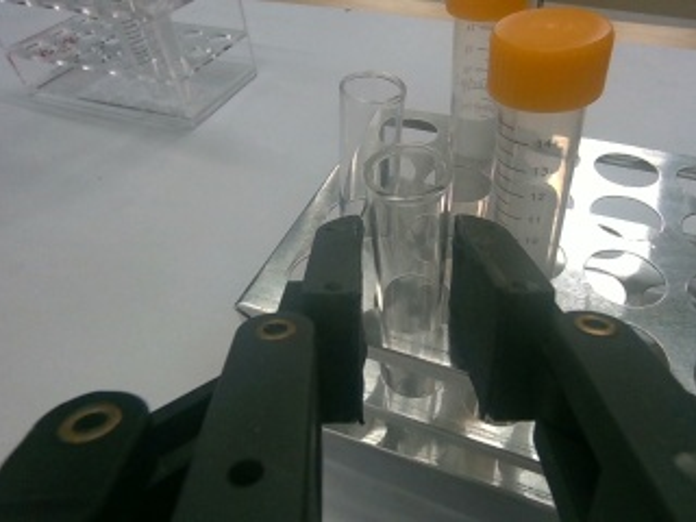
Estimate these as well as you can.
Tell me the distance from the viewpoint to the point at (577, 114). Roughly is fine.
The depth is 8 cm.

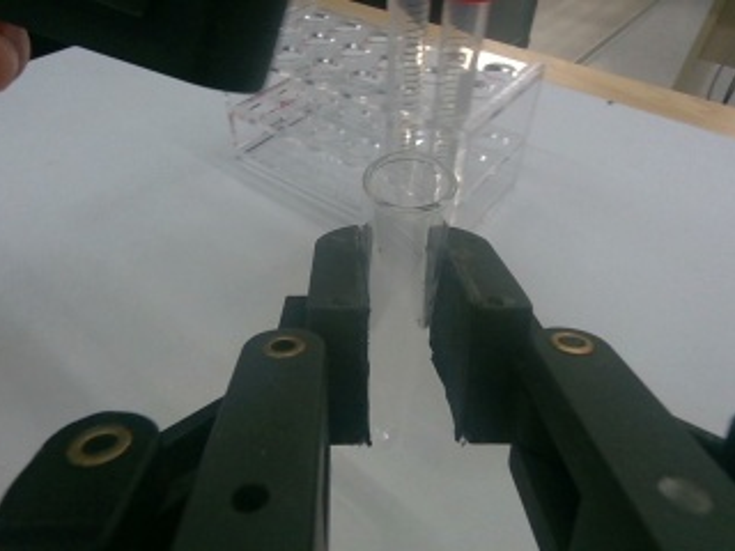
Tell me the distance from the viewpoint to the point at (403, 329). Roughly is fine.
The depth is 10 cm.

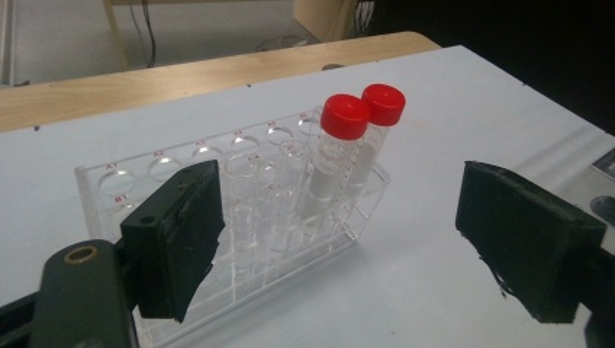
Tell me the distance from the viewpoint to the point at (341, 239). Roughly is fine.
The depth is 24 cm.

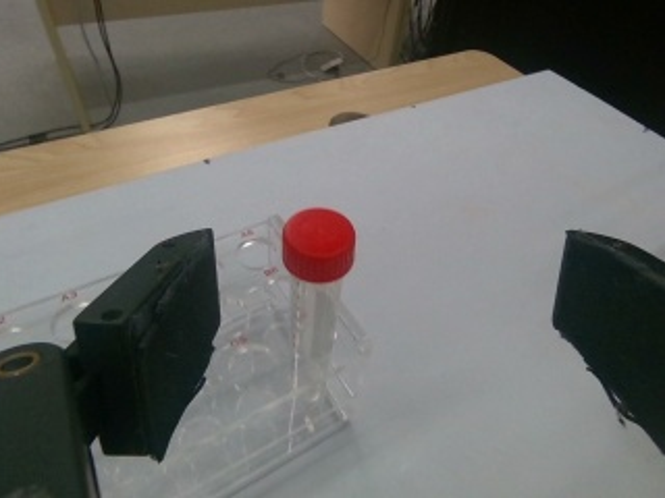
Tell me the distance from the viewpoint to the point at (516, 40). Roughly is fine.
The depth is 113 cm.

